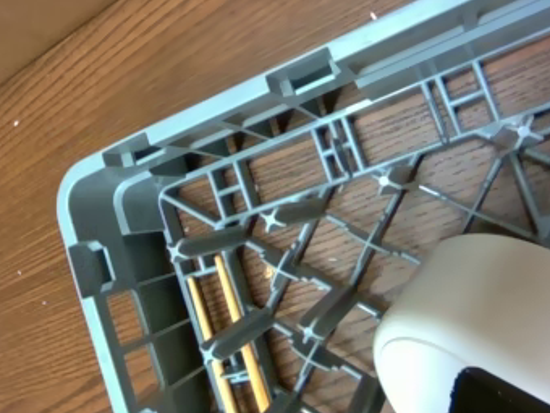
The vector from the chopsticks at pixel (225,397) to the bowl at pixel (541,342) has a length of 0.202 metres.
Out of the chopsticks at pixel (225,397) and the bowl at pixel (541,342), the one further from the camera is the chopsticks.
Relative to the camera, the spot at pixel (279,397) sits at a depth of 0.318 metres.
